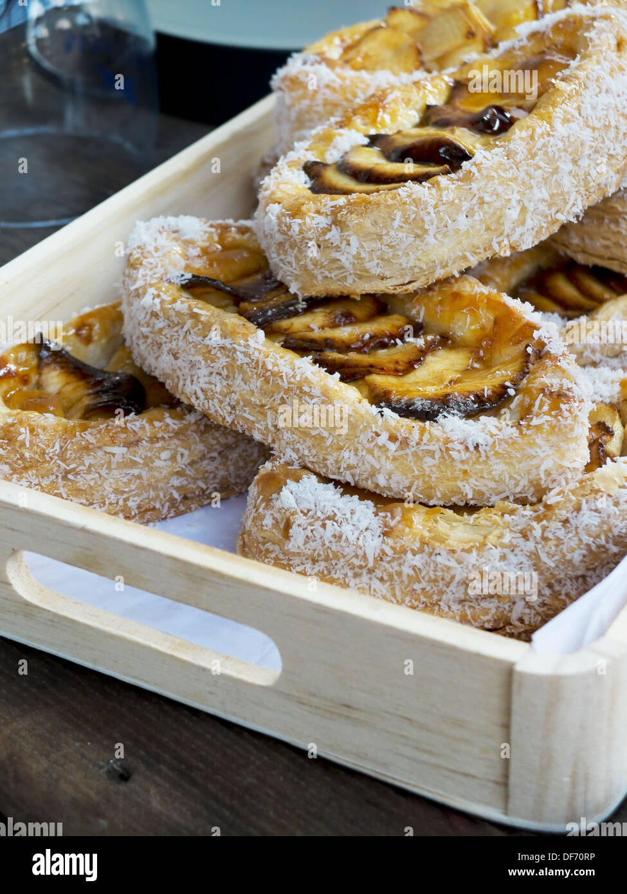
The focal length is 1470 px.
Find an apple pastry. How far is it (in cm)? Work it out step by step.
Position in the image: (359, 371)
Endpoints: (126, 292), (584, 446)
Apparent span = √((584 - 126)² + (446 - 292)²) = 483 px
Actual span ≈ 12.3 cm
Depth = focal length · actual span / apparent span = 1470 · 12.3 / 483 = 37.4 cm
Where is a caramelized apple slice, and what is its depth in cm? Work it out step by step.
Position in the image: (450, 385)
Endpoints: (368, 396), (527, 371)
Apparent span = √((527 - 368)² + (396 - 371)²) = 161 px
Actual span ≈ 4.0 cm
Depth = focal length · actual span / apparent span = 1470 · 4.0 / 161 = 36.5 cm
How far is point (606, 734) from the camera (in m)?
0.307
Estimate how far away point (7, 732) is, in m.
0.343
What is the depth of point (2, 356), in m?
0.412
